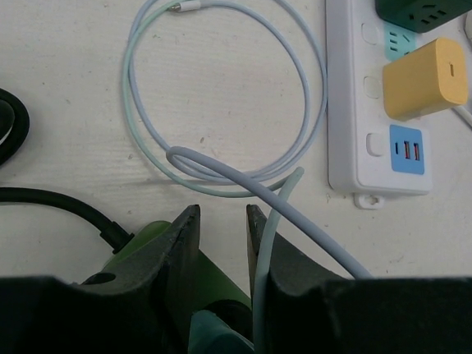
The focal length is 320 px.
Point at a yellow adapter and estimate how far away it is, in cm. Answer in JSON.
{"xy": [427, 82], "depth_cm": 19.6}
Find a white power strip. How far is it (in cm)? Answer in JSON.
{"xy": [379, 154], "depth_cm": 21.4}
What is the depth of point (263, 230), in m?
0.11
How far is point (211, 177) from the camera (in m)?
0.20
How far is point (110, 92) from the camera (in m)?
0.18
